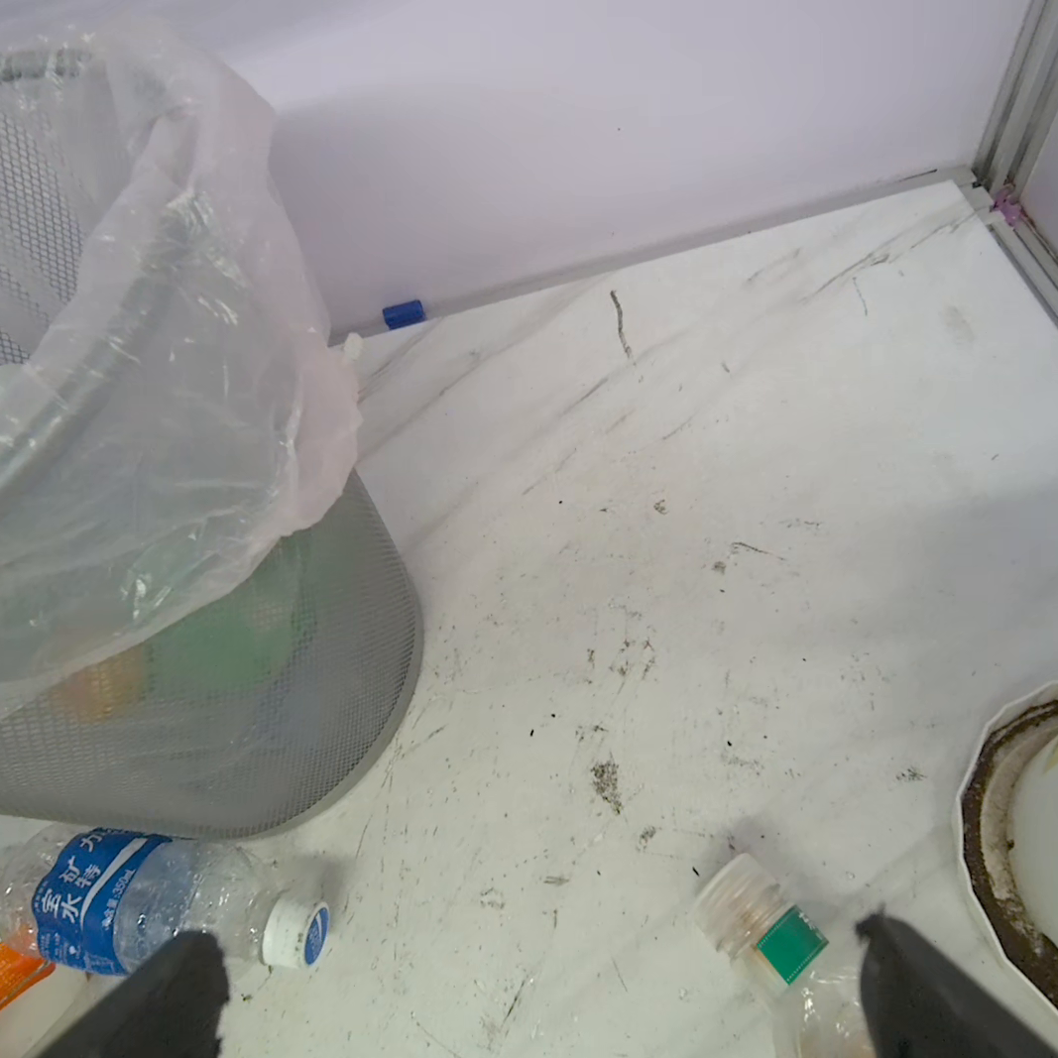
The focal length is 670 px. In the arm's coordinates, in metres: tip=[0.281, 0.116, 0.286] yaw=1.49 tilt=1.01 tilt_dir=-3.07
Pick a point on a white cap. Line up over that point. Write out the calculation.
White cap: at (301, 919)
Going straight down, the gripper lands at: (657, 976)
Offset right in the image ≈ -0.168 m
Offset up in the image ≈ 0.025 m
Image right, in the arm's axes = (cos(yaw), sin(yaw)) = (cos(1.49), sin(1.49)) = (0.081, 0.997)
Image up, in the arm's axes = (-sin(yaw), cos(yaw)) = (-0.997, 0.081)
Move = offset right · image right + offset up · image up = -0.168 · (0.081, 0.997) + 0.025 · (-0.997, 0.081) = (-0.039, -0.165) m
Target = tip + move = (0.281, 0.116) + (-0.039, -0.165) = (0.242, -0.049) m
Distance to move = √((-0.039)² + (-0.165)²) = 0.170 m
Lined up already (within 0.02 m)? 0.170 ≥ 0.02, so no
